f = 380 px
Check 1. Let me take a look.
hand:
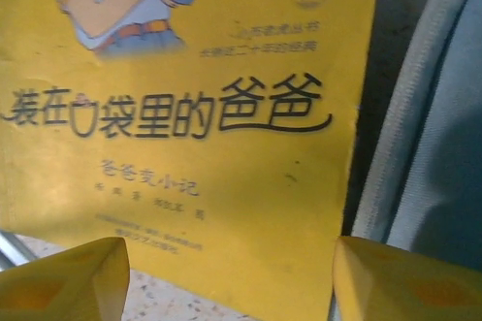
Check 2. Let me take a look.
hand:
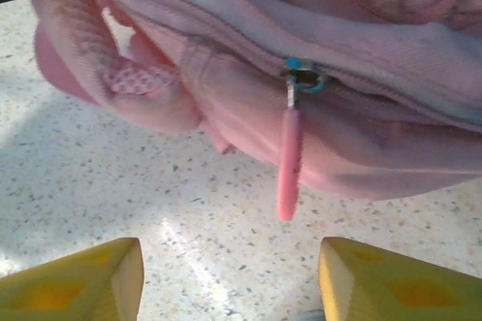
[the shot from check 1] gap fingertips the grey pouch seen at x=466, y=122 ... 2.6 in
